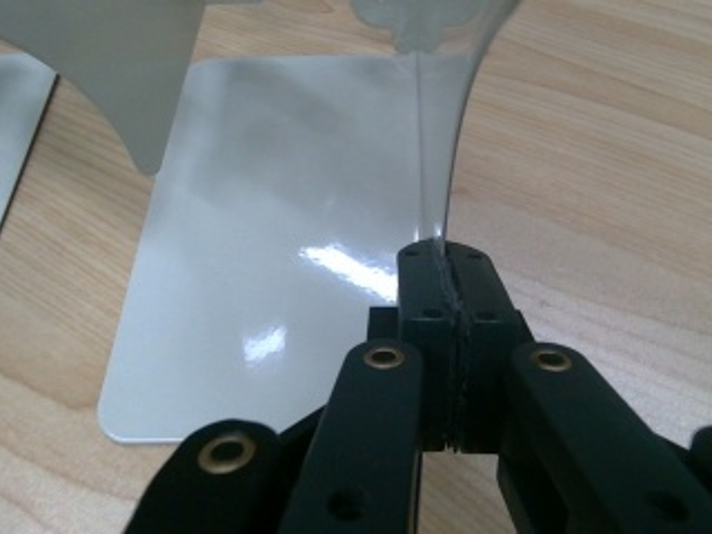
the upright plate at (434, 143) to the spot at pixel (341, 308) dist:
7 cm
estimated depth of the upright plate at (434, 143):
16 cm
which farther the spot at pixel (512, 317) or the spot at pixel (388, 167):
The spot at pixel (388, 167)
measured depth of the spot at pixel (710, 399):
11 cm
